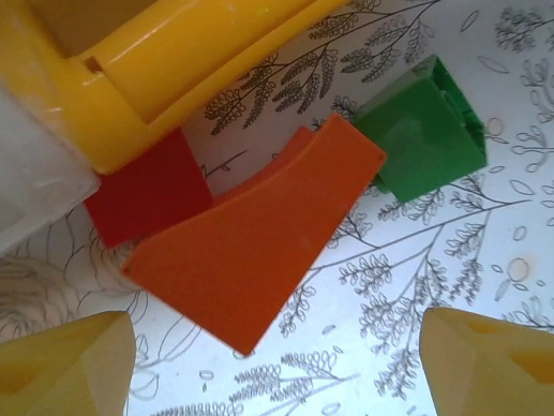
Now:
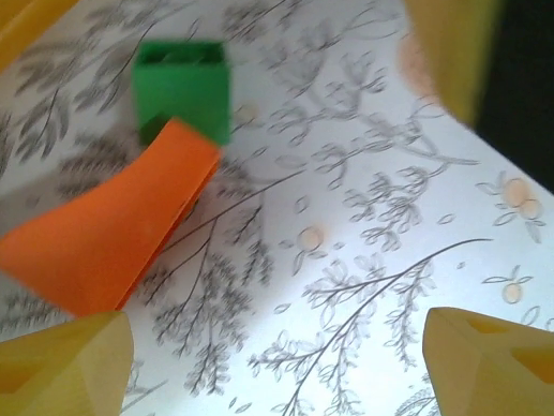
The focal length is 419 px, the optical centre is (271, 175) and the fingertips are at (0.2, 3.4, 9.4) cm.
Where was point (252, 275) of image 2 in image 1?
[460, 290]
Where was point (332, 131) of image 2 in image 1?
out of view
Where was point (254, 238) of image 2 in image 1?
[471, 254]
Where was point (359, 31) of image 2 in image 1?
out of view
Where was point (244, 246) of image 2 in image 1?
[461, 259]
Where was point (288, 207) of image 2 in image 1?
[508, 232]
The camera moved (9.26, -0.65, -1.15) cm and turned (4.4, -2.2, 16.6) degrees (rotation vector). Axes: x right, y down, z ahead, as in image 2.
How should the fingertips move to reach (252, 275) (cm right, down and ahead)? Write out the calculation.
Match in image 1: (460, 290)
Lens distortion: small
Without the rotation = (460, 290) rotated by (-4.4, 2.2, -16.6) degrees = (514, 263)
Parallax in x = 514 - 252 = 262 px
Pixels from centre = 514 - 271 = 243 px
Depth = (focal length × move right - pixels from centre × move ahead) / parallax = (419 × 9.26 - 243 × (-1.15)) / 262 = (3879.94 - (-279.45)) / 262 = 4159.39 / 262 = 15.9 cm
Right of the camera = (x - centre x) × depth / focal length = (252 - 271) × 15.9 / 419 = -0.7 cm
Down from the camera = (y - centre y) × depth / focal length = (275 - 175) × 15.9 / 419 = 3.8 cm
Offset = (right, down, depth) - fingertips = (-0.7, 3.8, 15.9) - (0.2, 3.4, 9.4) = (-0.9, 0.4, 6.5) cm
Would closing now pinch that exact spot? no
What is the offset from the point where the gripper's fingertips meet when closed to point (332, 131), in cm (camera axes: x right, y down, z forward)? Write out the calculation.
Match in image 1: out of view, so can't triangulate
Estimated depth ≈ 17.0 cm
Right of the camera = (x - centre x) × depth / focal length = (332 - 271) × 17.0 / 419 = 2.5 cm
Down from the camera = (y - centre y) × depth / focal length = (131 - 175) × 17.0 / 419 = -1.8 cm
Offset = (right, down, depth) - fingertips = (2.5, -1.8, 17.0) - (0.2, 3.4, 9.4) = (2.3, -5.2, 7.6) cm
Would closing now pinch that exact spot? no
